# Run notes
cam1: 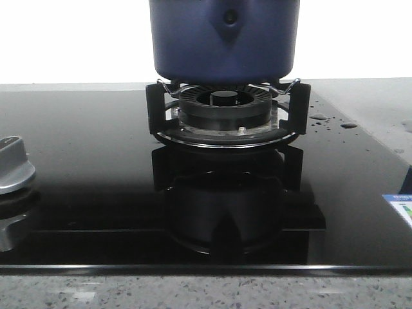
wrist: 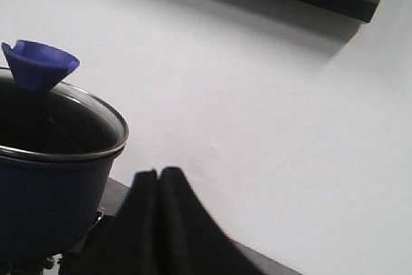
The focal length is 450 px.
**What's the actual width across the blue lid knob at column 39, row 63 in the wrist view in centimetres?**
4.9 cm

